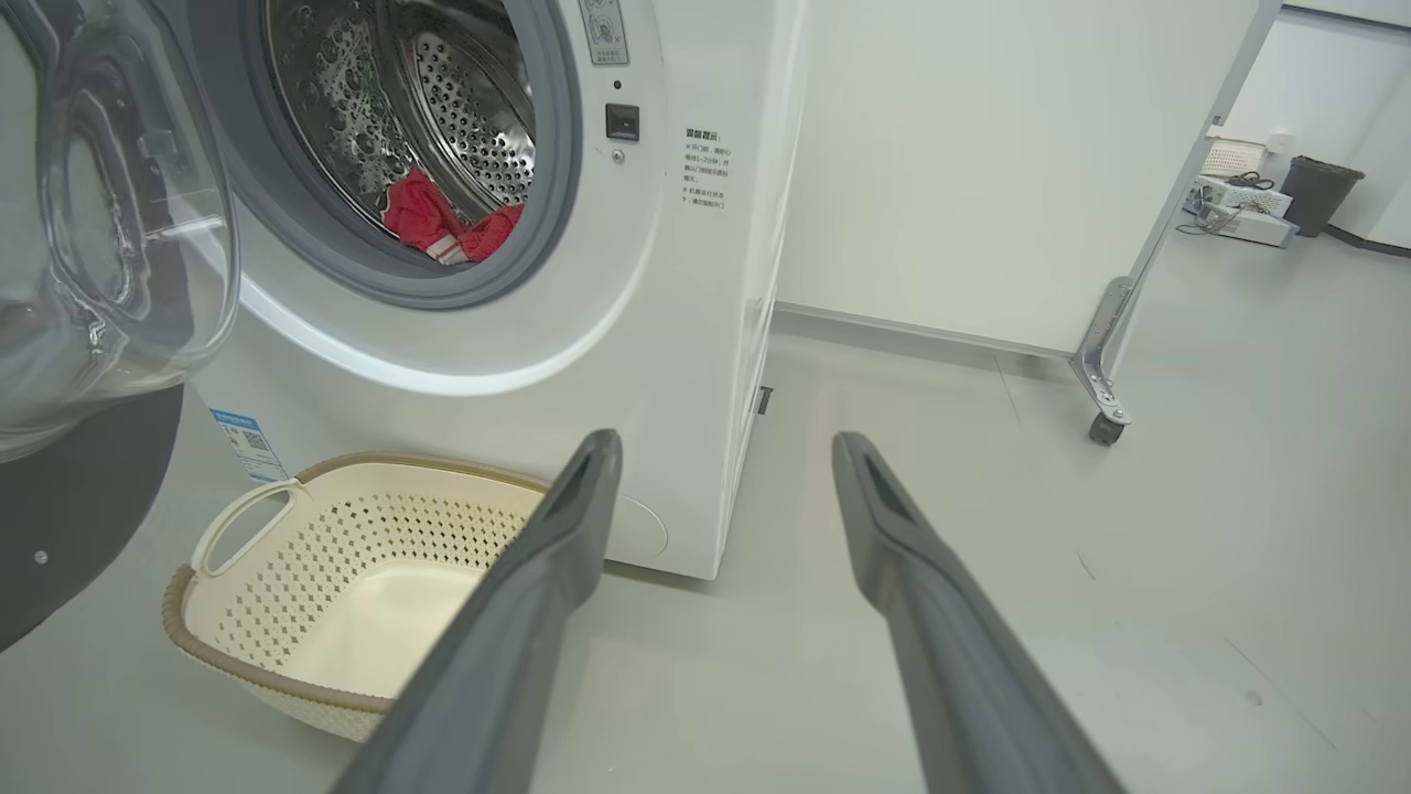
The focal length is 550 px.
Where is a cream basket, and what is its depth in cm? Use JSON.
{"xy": [315, 619], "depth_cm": 48.8}
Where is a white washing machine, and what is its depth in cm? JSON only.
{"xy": [590, 108], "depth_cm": 33.0}
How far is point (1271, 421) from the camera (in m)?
0.928
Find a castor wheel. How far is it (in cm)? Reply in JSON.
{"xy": [1105, 431], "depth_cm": 83.2}
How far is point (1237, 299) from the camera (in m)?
1.429
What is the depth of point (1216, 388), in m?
1.010
